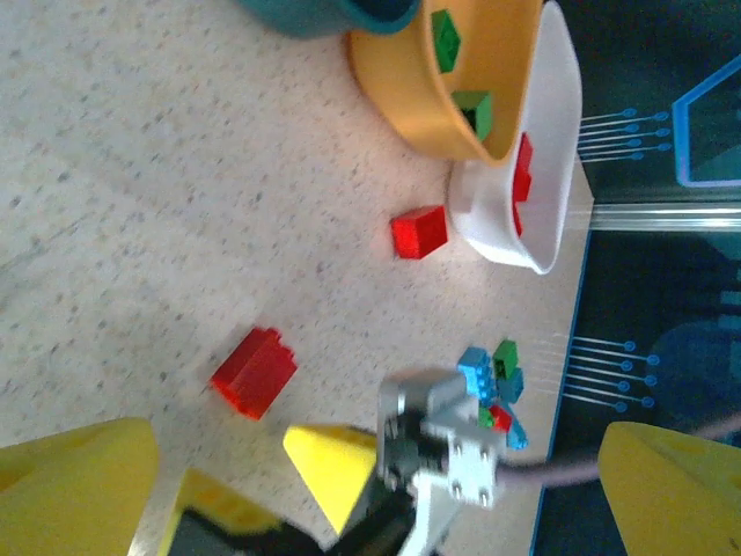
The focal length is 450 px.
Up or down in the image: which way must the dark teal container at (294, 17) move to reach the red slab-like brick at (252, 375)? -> down
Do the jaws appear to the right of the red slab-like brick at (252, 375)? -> yes
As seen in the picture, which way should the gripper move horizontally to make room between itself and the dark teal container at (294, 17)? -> right
